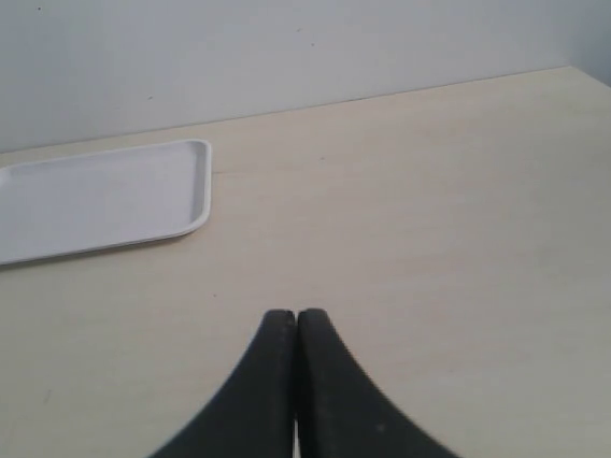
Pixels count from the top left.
Out of the spot at pixel (402, 146) and the spot at pixel (425, 212), closest to the camera is the spot at pixel (425, 212).
Looking at the spot at pixel (495, 100) and the spot at pixel (448, 255), the one further back is the spot at pixel (495, 100).
From where the picture was taken, the spot at pixel (269, 94) is about sixty-eight centimetres away.
The direct distance between the spot at pixel (448, 255) and the spot at pixel (317, 262) works out to ten centimetres.
